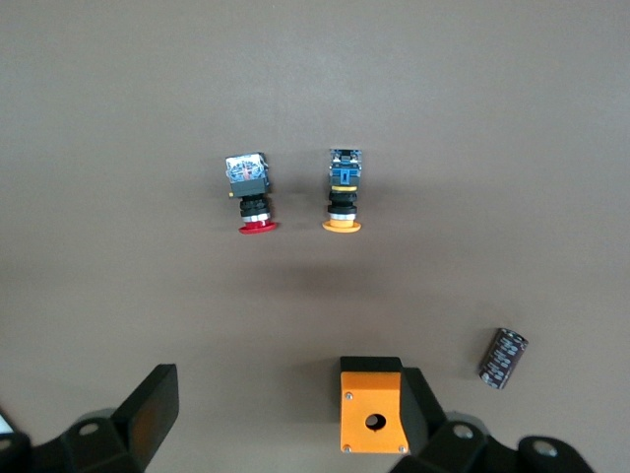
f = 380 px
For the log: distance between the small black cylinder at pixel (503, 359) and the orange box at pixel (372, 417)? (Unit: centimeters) About 15.8 centimeters apart.
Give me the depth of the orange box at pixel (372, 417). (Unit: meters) 0.402 meters or so.
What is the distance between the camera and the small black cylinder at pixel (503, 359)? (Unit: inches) 16.4 inches or so.
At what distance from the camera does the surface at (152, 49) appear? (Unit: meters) Close to 0.364 meters.
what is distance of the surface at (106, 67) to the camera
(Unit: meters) Around 0.369 meters.
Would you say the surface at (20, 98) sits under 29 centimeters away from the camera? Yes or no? no
